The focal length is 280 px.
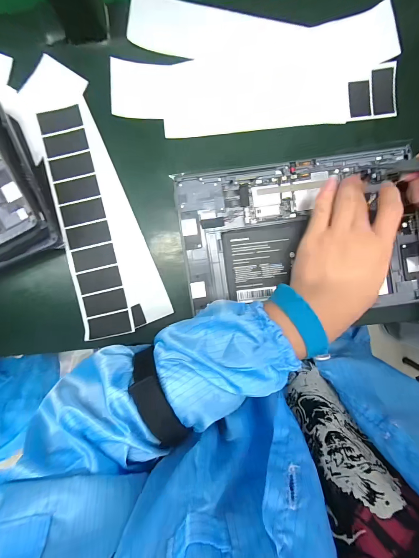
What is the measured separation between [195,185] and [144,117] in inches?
3.99

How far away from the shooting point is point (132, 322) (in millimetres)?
323

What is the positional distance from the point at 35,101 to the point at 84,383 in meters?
0.315

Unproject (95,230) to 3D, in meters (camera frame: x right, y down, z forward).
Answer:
(-0.132, -0.056, 0.324)

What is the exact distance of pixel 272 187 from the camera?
0.990 ft

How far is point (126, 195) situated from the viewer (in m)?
0.323

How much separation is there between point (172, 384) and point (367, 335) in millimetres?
412

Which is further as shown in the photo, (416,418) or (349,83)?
(349,83)

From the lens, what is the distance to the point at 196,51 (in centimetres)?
32.3

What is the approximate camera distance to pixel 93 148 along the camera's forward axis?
320 mm

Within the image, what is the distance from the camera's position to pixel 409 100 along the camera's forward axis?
0.387 metres

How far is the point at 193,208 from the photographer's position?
29.8 cm

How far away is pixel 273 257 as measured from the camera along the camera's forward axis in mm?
303

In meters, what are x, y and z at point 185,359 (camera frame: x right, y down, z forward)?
(-0.019, 0.064, 0.224)

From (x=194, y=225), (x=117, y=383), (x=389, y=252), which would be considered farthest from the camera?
(x=194, y=225)

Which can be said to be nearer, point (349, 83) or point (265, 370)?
point (265, 370)

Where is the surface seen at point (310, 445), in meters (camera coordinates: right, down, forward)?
(0.076, 0.125, 0.211)

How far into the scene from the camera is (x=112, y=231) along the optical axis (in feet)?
1.062

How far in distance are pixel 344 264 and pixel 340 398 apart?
12.3cm

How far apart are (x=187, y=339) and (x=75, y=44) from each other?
35.2cm

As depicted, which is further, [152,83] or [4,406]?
[4,406]

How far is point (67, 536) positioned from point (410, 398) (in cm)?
27.6

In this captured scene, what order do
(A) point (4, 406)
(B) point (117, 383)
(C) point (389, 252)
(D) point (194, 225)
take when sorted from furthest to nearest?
(A) point (4, 406)
(D) point (194, 225)
(C) point (389, 252)
(B) point (117, 383)
